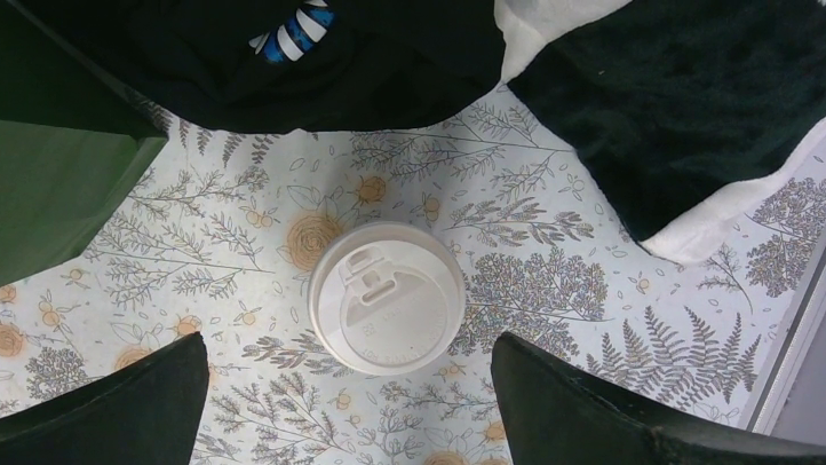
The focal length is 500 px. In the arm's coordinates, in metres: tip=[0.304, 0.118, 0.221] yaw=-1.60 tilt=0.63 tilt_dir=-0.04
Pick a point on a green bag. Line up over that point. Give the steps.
Green bag: pixel (8, 149)
Going straight down, the gripper lands at: (349, 262)
Offset right in the image ≈ -0.127 m
Offset up in the image ≈ 0.058 m
Image right, in the arm's axes = (cos(yaw), sin(yaw)) = (cos(-1.60), sin(-1.60)) = (-0.029, -1.000)
Image up, in the arm's axes = (-sin(yaw), cos(yaw)) = (1.000, -0.029)
Move = offset right * image right + offset up * image up = -0.127 * (-0.029, -1.000) + 0.058 * (1.000, -0.029) = (0.062, 0.125) m
Goal = tip + move = (0.304, 0.118) + (0.062, 0.125) = (0.366, 0.243) m
Length of the move = sqrt(0.062^2 + 0.125^2) = 0.140 m
Lined up before moving (within 0.02 m)? 0.140 >= 0.02, so no
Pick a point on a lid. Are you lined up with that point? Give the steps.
Lid: pixel (388, 281)
Going straight down, the gripper lands at: (349, 262)
Offset right in the image ≈ 0.021 m
Offset up in the image ≈ -0.011 m
Image right, in the arm's axes = (cos(yaw), sin(yaw)) = (cos(-1.60), sin(-1.60)) = (-0.029, -1.000)
Image up, in the arm's axes = (-sin(yaw), cos(yaw)) = (1.000, -0.029)
Move = offset right * image right + offset up * image up = 0.021 * (-0.029, -1.000) + (-0.011) * (1.000, -0.029) = (-0.012, -0.021) m
Goal = tip + move = (0.304, 0.118) + (-0.012, -0.021) = (0.292, 0.097) m
Length of the move = sqrt((-0.012)^2 + (-0.021)^2) = 0.024 m
Lined up (within 0.02 m)? 0.024 >= 0.02, so no
